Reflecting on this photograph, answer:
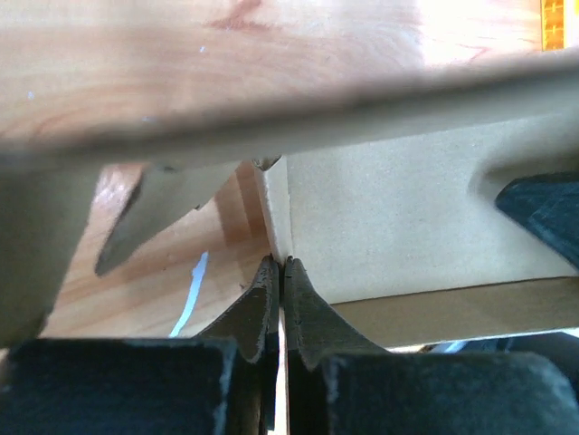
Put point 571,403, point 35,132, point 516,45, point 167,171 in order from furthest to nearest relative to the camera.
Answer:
1. point 516,45
2. point 167,171
3. point 35,132
4. point 571,403

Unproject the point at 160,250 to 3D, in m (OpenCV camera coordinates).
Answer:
(-0.043, 0.011, 0.130)

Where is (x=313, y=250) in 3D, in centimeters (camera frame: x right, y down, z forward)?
(0.9, 1.3, 15.5)

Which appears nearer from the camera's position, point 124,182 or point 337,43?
point 124,182

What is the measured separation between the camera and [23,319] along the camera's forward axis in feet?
0.351

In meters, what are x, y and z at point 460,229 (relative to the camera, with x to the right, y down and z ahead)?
(0.067, 0.005, 0.153)

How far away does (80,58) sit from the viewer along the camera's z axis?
4.14 inches

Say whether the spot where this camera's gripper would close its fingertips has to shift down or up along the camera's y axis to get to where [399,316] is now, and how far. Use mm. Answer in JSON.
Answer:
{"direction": "down", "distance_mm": 21}

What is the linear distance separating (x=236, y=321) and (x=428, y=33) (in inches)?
7.50

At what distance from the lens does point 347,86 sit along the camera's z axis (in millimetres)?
175

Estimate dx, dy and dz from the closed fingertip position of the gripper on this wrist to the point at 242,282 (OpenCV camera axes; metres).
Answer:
(-0.016, 0.007, 0.006)

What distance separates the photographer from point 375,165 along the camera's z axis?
14.2 centimetres

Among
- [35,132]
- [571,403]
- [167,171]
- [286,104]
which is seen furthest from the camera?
[286,104]

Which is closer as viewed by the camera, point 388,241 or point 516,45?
point 388,241

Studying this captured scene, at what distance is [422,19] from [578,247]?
0.450 ft

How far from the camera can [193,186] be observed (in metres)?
0.133

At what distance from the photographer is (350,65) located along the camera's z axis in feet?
0.569

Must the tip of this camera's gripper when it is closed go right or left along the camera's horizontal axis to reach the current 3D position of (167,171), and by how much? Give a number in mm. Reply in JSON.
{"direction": "left", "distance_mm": 37}

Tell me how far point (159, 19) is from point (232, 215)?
6.8cm

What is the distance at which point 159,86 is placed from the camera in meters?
0.120

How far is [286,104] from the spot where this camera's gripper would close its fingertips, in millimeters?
63

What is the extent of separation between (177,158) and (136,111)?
0.019 metres

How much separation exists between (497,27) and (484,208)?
0.567ft

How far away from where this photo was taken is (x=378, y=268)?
0.521ft

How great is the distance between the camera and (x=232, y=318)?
0.089 meters

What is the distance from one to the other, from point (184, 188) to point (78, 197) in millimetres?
33

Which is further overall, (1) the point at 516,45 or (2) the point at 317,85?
(1) the point at 516,45
